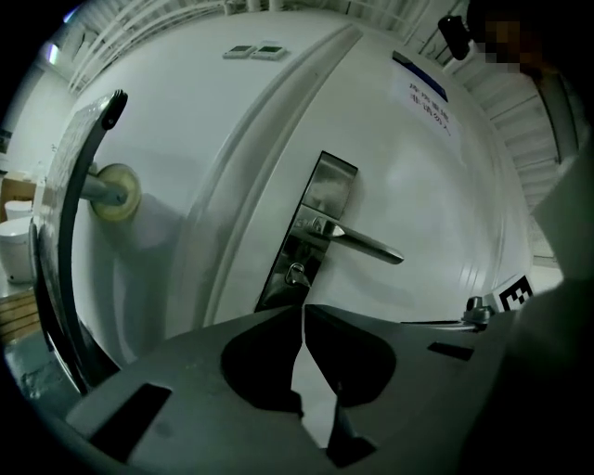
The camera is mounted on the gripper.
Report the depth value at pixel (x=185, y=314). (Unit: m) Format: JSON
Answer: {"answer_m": 0.203}
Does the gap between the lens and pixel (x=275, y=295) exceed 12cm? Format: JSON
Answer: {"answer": true}
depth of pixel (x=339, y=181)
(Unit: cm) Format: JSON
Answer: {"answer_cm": 20.6}
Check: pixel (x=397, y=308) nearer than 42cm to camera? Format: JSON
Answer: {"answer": true}
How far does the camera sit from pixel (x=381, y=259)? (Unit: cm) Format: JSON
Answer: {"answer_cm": 16.4}
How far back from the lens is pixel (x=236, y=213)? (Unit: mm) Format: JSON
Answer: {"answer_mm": 211}
